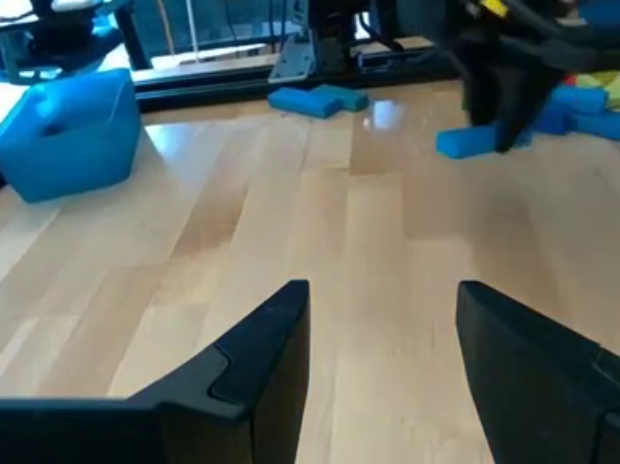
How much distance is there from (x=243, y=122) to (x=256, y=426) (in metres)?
0.573

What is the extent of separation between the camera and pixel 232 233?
1.431 feet

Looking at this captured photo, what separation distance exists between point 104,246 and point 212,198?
0.103 metres

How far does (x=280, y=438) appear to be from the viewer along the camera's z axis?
0.253 feet

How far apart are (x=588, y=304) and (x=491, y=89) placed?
16.8 cm

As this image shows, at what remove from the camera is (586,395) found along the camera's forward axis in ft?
0.199

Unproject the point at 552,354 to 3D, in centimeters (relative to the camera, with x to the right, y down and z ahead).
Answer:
(3.3, 1.7, 7.1)

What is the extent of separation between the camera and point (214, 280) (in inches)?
15.41

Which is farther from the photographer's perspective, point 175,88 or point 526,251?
point 175,88

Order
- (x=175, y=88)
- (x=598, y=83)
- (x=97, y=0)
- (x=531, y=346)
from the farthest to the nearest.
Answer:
(x=97, y=0) → (x=175, y=88) → (x=598, y=83) → (x=531, y=346)

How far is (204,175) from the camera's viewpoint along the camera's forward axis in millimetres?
524

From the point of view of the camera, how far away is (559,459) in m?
0.067

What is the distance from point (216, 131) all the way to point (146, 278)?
24.8 centimetres

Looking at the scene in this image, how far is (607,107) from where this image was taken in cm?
49.9

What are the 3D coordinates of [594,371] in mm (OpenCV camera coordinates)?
(36, 18, 66)

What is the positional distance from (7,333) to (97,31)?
2.650 m

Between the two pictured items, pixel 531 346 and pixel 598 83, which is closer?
pixel 531 346

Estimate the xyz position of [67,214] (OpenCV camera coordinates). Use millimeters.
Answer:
(-232, -17, 506)

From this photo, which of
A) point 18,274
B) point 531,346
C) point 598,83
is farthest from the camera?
point 598,83

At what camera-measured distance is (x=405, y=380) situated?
29.4 cm

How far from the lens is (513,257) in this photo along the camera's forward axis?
35.8 centimetres

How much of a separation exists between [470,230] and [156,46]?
8.107ft

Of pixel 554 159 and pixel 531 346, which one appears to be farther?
pixel 554 159
